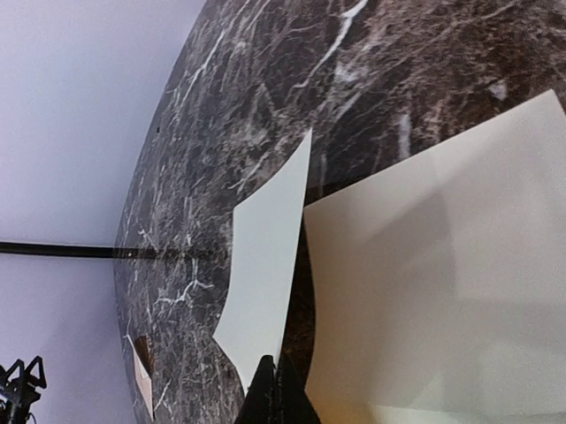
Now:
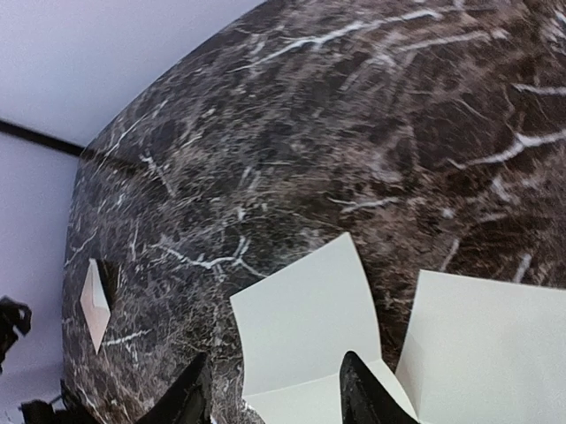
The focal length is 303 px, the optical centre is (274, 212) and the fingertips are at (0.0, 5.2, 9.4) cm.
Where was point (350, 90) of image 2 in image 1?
[225, 88]
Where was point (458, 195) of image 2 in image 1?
[310, 111]
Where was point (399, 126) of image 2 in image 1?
[256, 90]
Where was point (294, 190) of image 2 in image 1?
[209, 197]
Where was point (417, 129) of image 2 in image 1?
[267, 81]
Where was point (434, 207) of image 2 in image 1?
[295, 137]
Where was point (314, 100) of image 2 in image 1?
[208, 113]
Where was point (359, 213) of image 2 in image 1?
[247, 186]
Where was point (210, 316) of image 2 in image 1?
[193, 344]
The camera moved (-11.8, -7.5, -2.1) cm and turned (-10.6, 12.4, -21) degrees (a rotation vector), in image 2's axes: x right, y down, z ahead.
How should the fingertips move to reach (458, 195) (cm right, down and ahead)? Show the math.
In image 1: (310, 111)
Lens distortion: too large to triangulate
Depth ≈ 18.6 cm
Right of the camera ≈ 12.9 cm
Down from the camera ≈ -1.2 cm
Offset = (right, down, depth) - fingertips = (12.9, -1.2, 18.6) - (0.0, 5.2, 9.4) = (12.9, -6.4, 9.2) cm
Between the fingers? no
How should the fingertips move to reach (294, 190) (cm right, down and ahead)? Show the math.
In image 1: (209, 197)
Lens distortion: small
Without the rotation = (209, 197) rotated by (10.6, -12.4, 21) degrees = (156, 100)
Disparity in x = 156 - 294 = -138 px
Pixels from centre = 156 - 274 = -118 px
Depth = (focal length * move right - pixels from centre * move ahead) / disparity = (303 * (-11.8) - (-118) * (-2.1)) / (-138) = (-3575.4 - 247.8) / (-138) = -3823.2 / (-138) = 27.7 cm
Right of the camera = (x - centre x) * depth / focal length = (294 - 274) * 27.7 / 303 = 1.8 cm
Down from the camera = (y - centre y) * depth / focal length = (190 - 212) * 27.7 / 303 = -2.0 cm
Offset = (right, down, depth) - fingertips = (1.8, -2.0, 27.7) - (0.0, 5.2, 9.4) = (1.8, -7.2, 18.3) cm
Between the fingers? no
